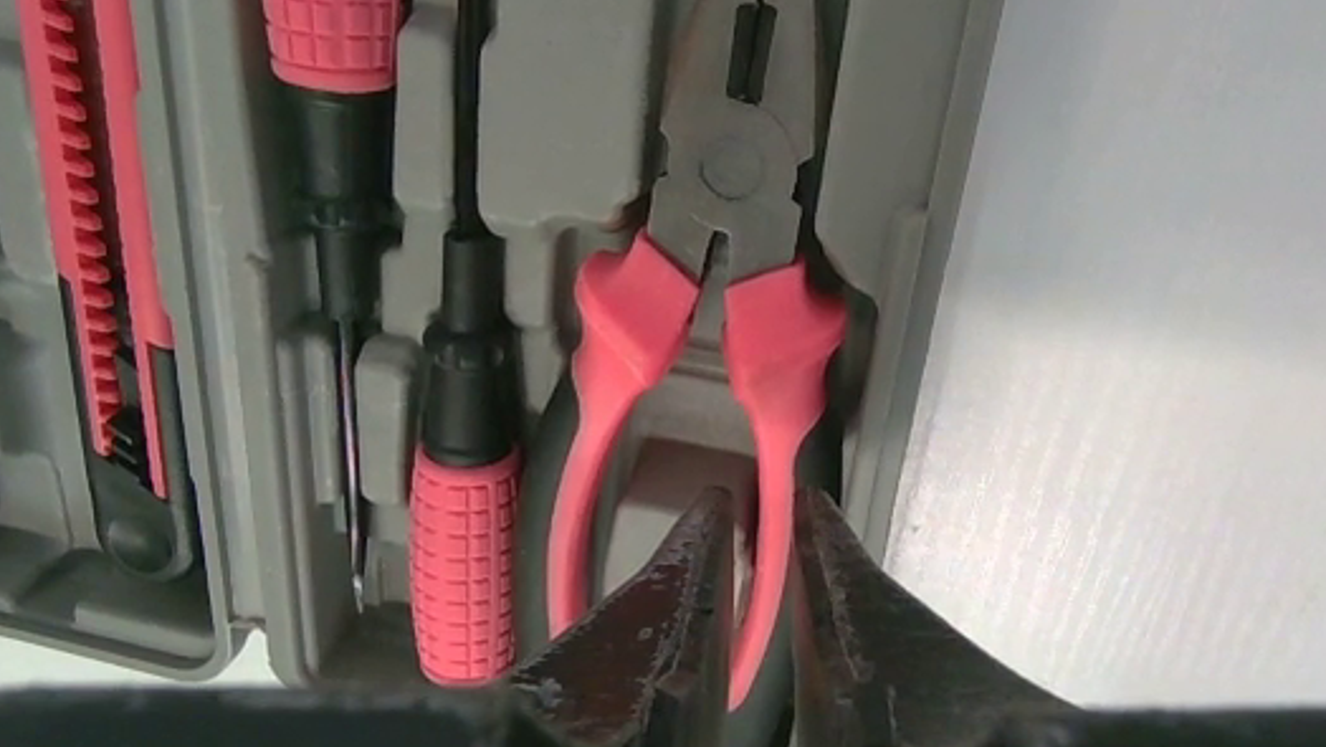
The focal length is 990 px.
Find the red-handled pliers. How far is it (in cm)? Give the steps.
Location: (740, 105)
Edges: (586, 265), (843, 325)
Size in pixels = √((843 − 586)² + (325 − 265)²) = 264 px
True size ≈ 4.2 cm
Depth = focal length × true size ÷ size in pixels = 990 × 4.2 ÷ 264 = 15.8 cm
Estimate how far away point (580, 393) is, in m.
0.164
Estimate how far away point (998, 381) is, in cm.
17.9
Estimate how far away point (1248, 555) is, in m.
0.184
